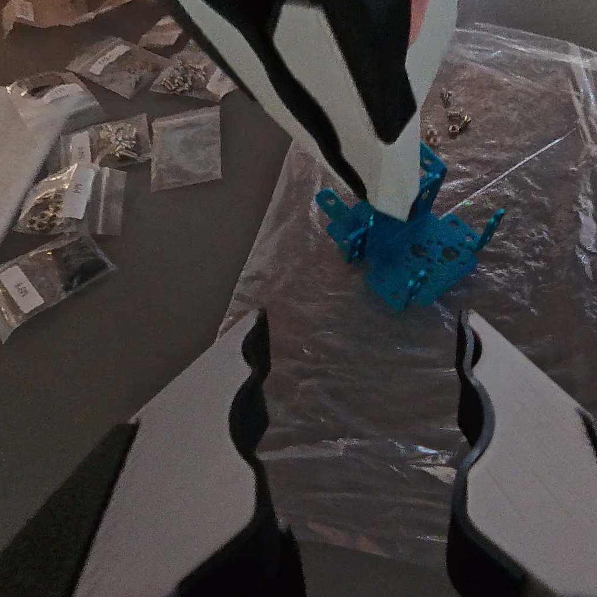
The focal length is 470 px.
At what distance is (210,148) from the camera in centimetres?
29.4

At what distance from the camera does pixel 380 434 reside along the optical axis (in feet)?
0.604

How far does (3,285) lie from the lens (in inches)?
10.24

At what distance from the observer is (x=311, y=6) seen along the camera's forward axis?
11.2 cm

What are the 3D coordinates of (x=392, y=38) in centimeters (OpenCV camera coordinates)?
(2.2, -5.6, 11.0)

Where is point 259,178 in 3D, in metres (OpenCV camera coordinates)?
(-0.017, -0.063, 0.275)

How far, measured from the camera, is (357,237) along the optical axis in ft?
0.671

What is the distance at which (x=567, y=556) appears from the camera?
0.187ft

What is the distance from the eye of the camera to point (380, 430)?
185mm

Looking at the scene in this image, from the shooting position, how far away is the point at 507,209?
232 mm

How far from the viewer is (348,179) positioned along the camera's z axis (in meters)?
0.183

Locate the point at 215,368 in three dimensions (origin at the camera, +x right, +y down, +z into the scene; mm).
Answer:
(-17, 16, 108)
